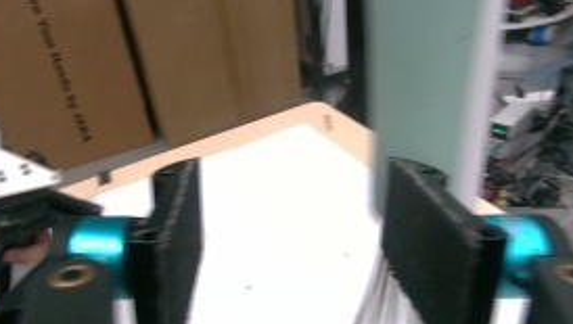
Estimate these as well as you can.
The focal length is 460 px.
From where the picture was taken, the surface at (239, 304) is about 48.5 cm away.
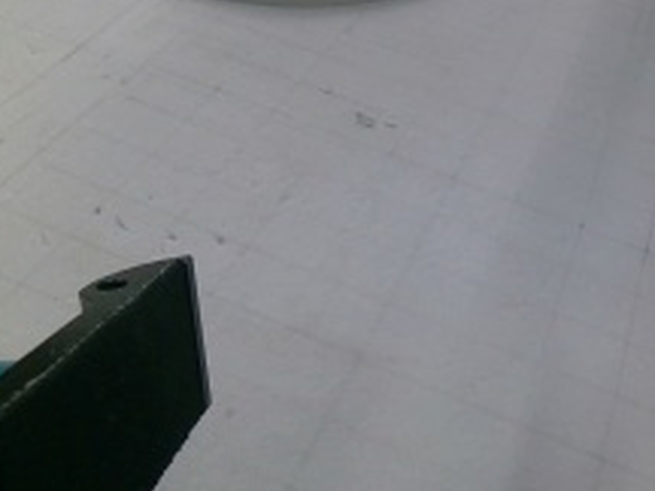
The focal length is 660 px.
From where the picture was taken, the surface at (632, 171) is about 23.5 cm away.
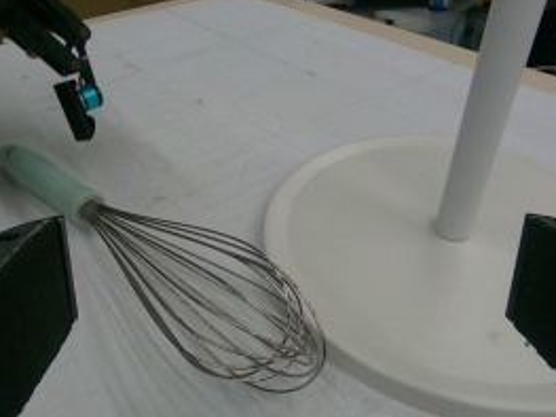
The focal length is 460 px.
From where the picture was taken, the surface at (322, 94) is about 42.2 cm away.
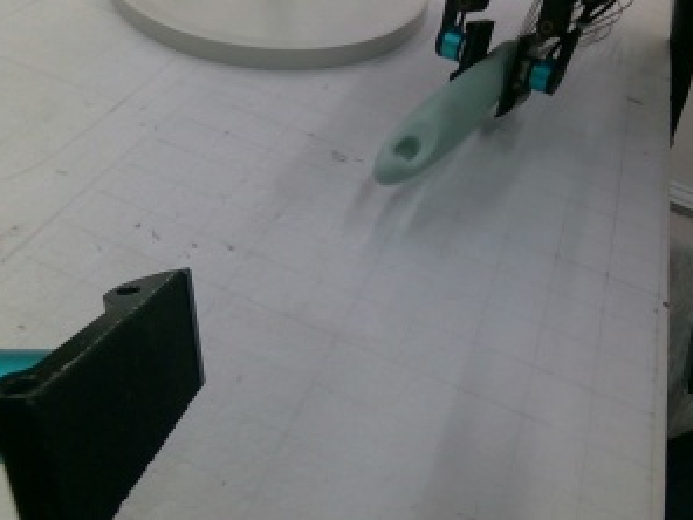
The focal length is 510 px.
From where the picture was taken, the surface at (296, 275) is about 20.4 cm away.
